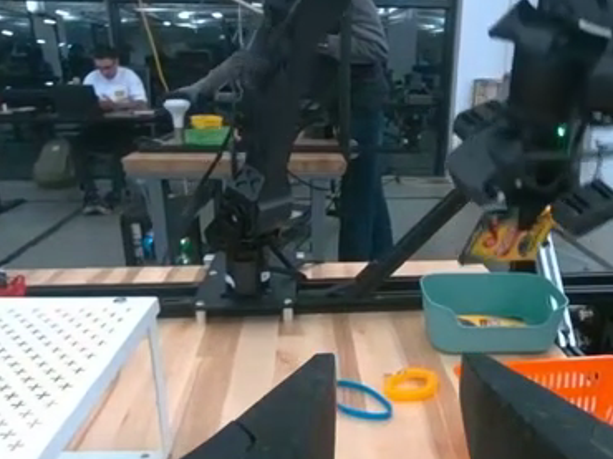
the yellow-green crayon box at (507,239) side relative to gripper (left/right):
right
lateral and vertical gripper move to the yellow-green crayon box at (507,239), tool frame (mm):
128 to the right / 77 down
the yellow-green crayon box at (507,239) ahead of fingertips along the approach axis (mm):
378
